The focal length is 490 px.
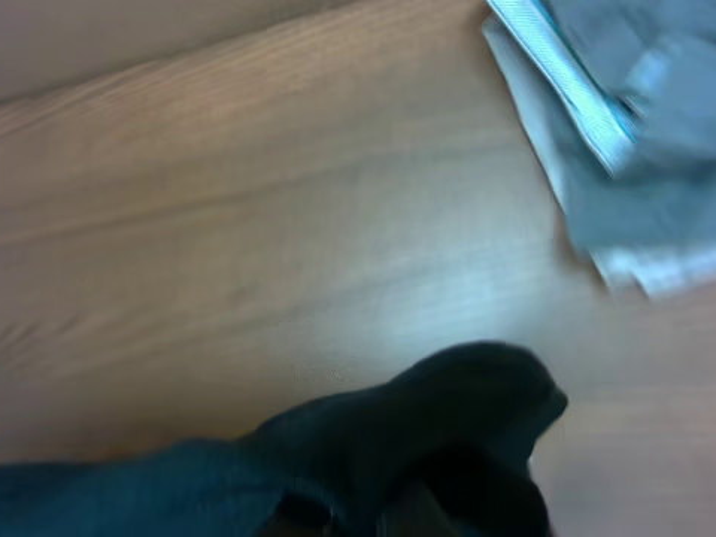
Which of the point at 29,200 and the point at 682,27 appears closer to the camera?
the point at 682,27

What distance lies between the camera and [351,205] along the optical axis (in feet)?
1.370

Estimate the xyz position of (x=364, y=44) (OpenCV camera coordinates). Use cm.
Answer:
(0.6, -20.4, 43.8)

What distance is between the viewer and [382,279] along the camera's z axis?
0.400 meters

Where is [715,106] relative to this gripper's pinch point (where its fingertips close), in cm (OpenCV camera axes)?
(17.9, -11.5, 14.4)

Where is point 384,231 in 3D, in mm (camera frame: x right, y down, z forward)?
(22, -31, 406)

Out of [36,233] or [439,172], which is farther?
[36,233]

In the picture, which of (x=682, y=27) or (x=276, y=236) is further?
(x=276, y=236)

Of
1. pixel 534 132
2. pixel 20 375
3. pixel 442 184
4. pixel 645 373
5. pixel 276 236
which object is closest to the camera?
pixel 645 373

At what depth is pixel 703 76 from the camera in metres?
0.239

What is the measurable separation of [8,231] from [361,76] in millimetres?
408

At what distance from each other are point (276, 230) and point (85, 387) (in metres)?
0.238

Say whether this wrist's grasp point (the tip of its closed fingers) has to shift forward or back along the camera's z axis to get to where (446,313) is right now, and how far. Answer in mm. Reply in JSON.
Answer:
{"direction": "forward", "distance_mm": 287}

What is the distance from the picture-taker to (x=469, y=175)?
0.395m

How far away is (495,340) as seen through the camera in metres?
0.370

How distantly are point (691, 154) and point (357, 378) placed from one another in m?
0.270

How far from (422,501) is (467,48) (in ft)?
1.385

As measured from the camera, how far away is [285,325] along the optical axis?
1.362 feet

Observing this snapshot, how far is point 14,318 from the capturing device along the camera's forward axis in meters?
0.492

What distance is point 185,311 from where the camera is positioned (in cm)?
44.2

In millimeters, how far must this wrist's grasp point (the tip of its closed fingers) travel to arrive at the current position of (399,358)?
296

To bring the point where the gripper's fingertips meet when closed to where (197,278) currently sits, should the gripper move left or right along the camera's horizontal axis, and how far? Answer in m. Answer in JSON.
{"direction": "left", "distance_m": 0.147}

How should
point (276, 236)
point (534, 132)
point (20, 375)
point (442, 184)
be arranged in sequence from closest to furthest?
point (534, 132) < point (442, 184) < point (276, 236) < point (20, 375)

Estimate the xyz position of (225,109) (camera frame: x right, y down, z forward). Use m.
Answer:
(-0.127, -0.153, 0.465)

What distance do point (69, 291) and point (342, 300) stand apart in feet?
0.931

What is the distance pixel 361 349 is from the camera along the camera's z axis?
1.297 ft

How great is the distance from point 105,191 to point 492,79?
38.7 centimetres
